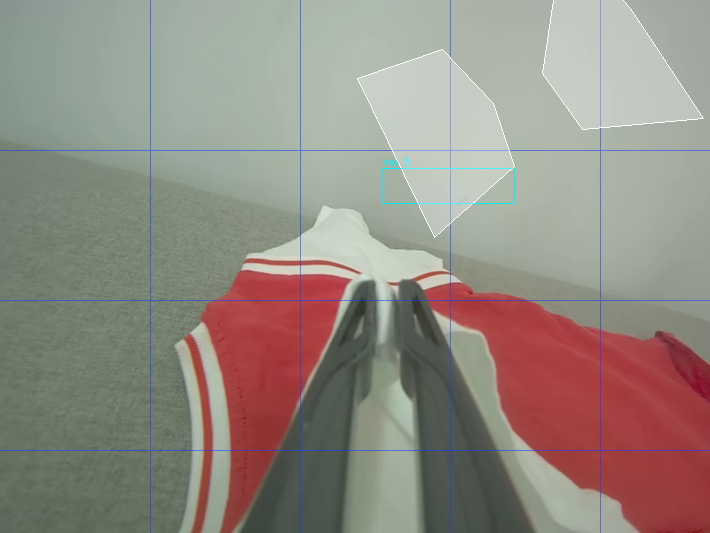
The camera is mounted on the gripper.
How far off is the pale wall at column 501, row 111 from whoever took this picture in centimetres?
42.7 cm
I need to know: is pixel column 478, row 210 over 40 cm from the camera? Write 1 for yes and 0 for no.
1
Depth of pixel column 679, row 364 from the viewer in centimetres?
31.4 cm
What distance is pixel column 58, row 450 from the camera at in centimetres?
13.0 cm
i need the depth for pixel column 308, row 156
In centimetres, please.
44.9 cm
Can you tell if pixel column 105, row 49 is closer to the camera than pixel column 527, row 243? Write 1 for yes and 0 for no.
1
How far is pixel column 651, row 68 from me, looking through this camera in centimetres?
40.3 cm
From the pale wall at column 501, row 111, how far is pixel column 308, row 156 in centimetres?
24.0 cm
